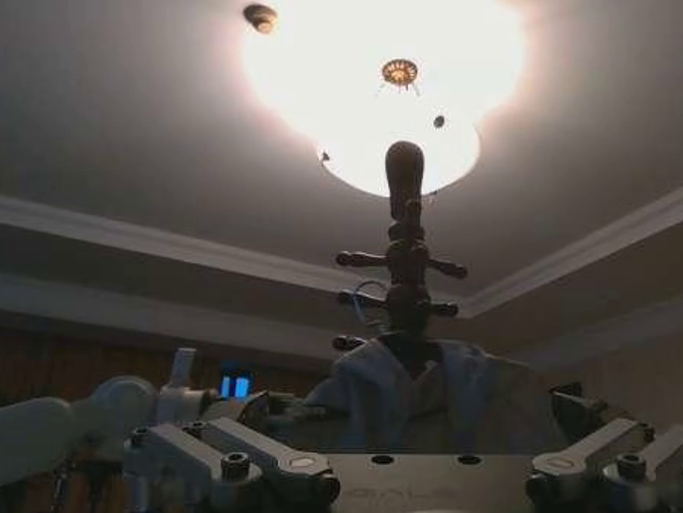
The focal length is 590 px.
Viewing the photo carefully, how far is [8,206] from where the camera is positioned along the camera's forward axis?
3340 millimetres

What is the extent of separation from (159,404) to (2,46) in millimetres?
2042

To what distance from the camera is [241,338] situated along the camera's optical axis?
4566 millimetres

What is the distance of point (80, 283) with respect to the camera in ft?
13.465

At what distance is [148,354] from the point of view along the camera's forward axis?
4784 millimetres

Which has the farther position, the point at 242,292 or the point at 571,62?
the point at 242,292

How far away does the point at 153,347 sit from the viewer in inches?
181.84

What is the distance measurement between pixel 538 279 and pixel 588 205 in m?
0.846

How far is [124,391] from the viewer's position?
0.790m

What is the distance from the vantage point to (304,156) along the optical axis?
2824 mm

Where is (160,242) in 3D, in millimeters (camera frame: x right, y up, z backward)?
(-1079, 80, -3636)

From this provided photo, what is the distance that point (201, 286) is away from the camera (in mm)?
4057

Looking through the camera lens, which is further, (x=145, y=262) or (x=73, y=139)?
(x=145, y=262)

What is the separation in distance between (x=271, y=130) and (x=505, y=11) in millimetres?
1138

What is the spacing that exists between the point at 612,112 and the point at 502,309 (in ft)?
7.131

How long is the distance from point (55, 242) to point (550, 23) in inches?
114.32

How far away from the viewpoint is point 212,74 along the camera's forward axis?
235.0cm

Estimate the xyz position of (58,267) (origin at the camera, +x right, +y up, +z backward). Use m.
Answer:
(-1.788, -0.069, -3.860)

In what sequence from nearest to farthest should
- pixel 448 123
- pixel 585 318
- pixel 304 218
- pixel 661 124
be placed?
pixel 448 123 < pixel 661 124 < pixel 304 218 < pixel 585 318

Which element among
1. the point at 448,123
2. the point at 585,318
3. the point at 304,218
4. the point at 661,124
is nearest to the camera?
the point at 448,123

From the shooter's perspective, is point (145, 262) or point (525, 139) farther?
point (145, 262)

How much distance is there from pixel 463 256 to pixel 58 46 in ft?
8.126

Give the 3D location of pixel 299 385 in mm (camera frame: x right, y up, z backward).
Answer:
(-368, -1156, -5336)
